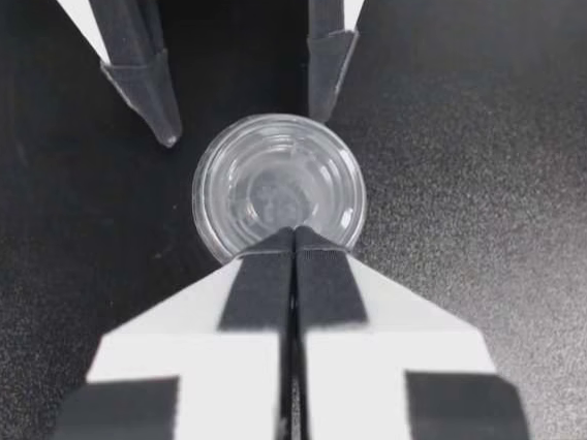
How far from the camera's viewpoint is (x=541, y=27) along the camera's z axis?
21.8 centimetres

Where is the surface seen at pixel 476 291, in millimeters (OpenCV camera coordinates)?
(57, 22, 205)

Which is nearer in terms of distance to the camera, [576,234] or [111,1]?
[111,1]

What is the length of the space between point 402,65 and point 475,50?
0.085 feet

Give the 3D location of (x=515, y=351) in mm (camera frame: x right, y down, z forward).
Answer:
(69, 41, 204)

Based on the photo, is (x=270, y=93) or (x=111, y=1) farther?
(x=270, y=93)

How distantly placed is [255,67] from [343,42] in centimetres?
5.0

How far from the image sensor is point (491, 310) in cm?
20.5

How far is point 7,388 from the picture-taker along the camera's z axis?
0.181 metres

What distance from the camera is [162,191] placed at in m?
0.193

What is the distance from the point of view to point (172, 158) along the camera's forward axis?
0.195 m

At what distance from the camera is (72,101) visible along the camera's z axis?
0.193m

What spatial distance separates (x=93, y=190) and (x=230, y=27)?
0.212 feet

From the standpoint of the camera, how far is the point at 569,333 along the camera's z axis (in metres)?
0.207

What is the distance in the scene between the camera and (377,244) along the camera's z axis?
20.1 centimetres

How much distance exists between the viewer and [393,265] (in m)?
0.201

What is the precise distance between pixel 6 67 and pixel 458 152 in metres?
0.138

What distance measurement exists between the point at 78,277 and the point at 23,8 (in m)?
0.081

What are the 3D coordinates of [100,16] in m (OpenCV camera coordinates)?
(-0.042, -0.044, 0.143)

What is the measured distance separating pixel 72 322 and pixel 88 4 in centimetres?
8.9
